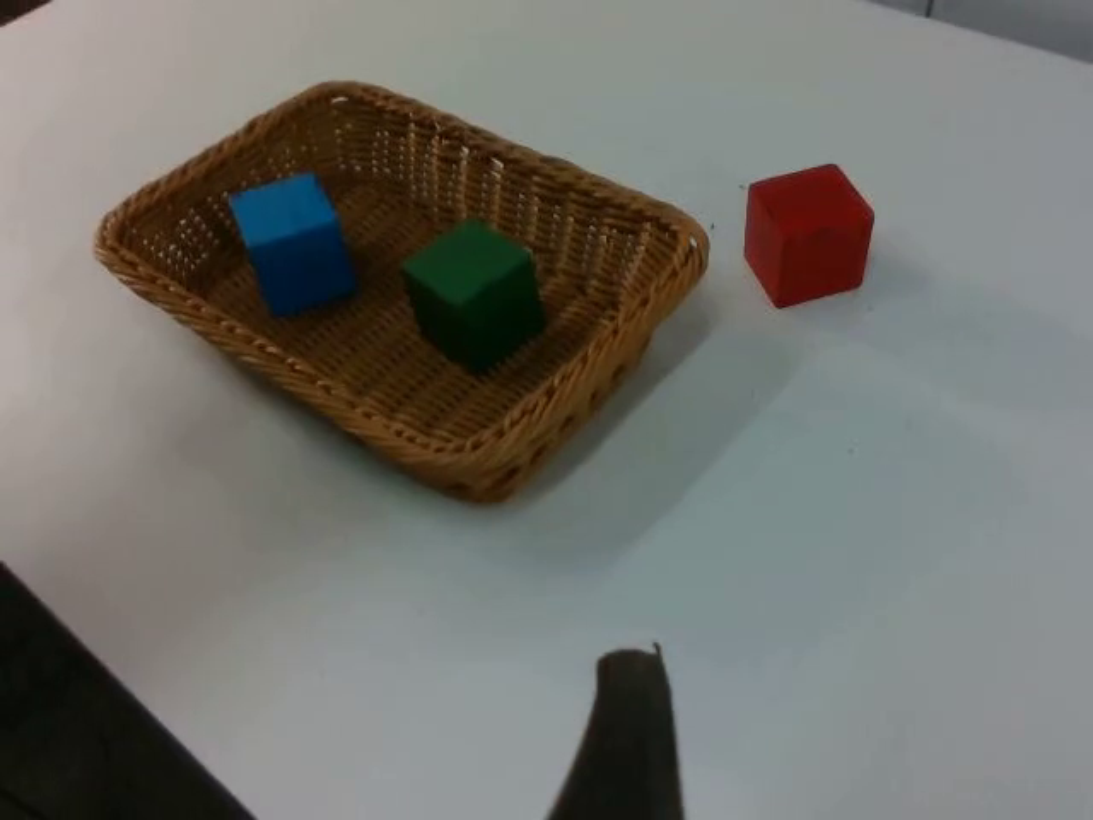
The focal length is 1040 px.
Input: What distance is the basket from the camera at?
a) 29.7 centimeters
b) 46.1 centimeters
Output: b)
Input: need width of the red cube
a) 7.3 centimeters
b) 11.0 centimeters
Output: a)
